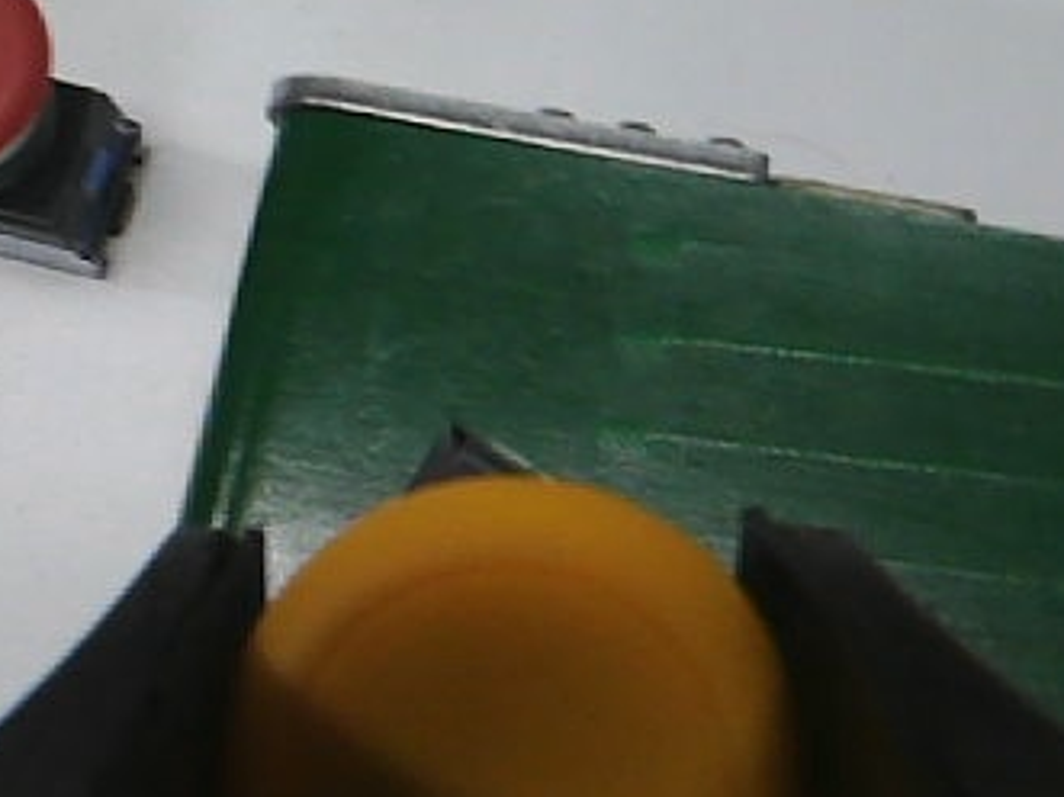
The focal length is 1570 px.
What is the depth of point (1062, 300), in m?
0.244
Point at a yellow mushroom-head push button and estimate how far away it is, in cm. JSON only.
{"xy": [509, 795], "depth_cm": 10.0}
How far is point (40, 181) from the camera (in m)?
0.278
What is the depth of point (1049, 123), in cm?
32.3
